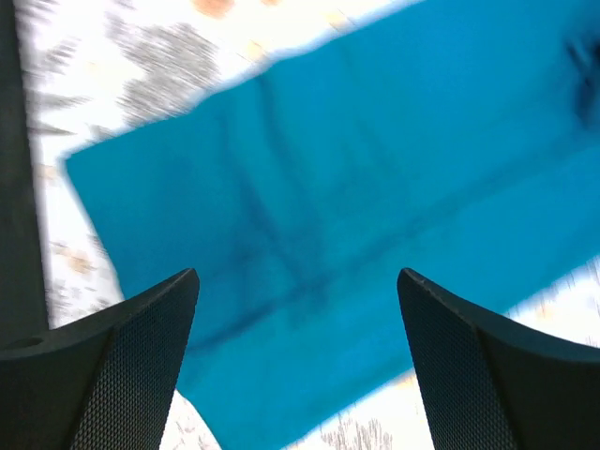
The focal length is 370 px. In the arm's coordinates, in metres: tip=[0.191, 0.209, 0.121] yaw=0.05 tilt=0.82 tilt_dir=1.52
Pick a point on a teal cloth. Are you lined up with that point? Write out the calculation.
Teal cloth: pixel (422, 144)
Going straight down, the gripper lands at: (281, 247)
Error right in the image ≈ 0.099 m
Error up in the image ≈ 0.072 m
Image right, in the arm's axes = (cos(yaw), sin(yaw)) = (cos(0.05), sin(0.05)) = (0.999, 0.050)
Image up, in the arm's axes = (-sin(yaw), cos(yaw)) = (-0.050, 0.999)
Move = error right × image right + error up × image up = 0.099 × (0.999, 0.050) + 0.072 × (-0.050, 0.999) = (0.095, 0.077) m
Target = tip + move = (0.191, 0.209) + (0.095, 0.077) = (0.286, 0.286) m
Length of the move = √(0.095² + 0.077²) = 0.122 m
Lined up (within 0.02 m)? 0.122 ≥ 0.02, so no
